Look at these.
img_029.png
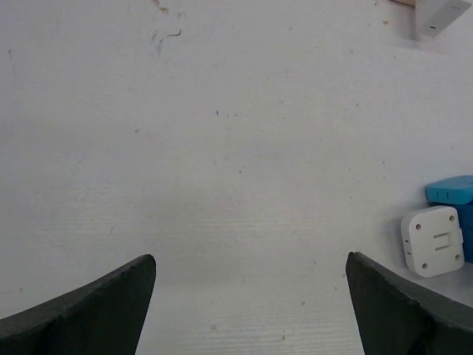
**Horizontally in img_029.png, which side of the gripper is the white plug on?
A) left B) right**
B) right

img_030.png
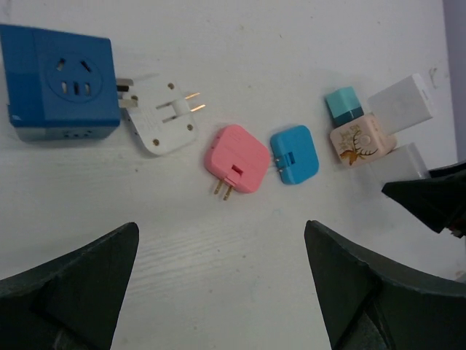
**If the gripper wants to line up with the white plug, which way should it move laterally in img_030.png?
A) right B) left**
B) left

